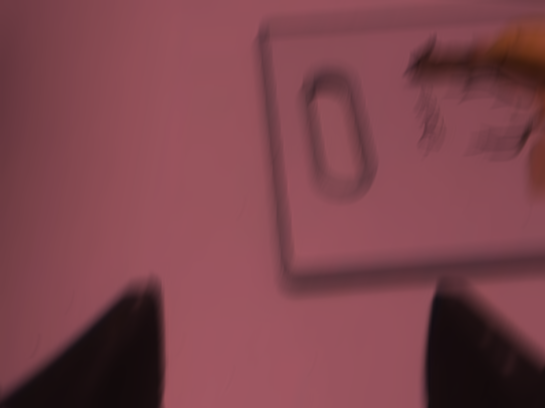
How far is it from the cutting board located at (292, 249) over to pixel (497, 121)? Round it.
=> Approximately 0.17 meters
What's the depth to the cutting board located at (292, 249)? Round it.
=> Approximately 0.39 meters
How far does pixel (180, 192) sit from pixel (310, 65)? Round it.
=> Approximately 0.14 meters
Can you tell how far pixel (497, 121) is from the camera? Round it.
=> Approximately 0.45 meters
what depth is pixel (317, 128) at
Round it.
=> Approximately 0.45 meters
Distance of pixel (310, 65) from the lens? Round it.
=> Approximately 0.49 meters
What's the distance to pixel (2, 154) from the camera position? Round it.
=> Approximately 0.45 meters
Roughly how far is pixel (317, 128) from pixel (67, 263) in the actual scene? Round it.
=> Approximately 0.18 meters
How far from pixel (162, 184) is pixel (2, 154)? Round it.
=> Approximately 0.11 meters
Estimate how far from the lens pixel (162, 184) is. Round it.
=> Approximately 0.43 meters
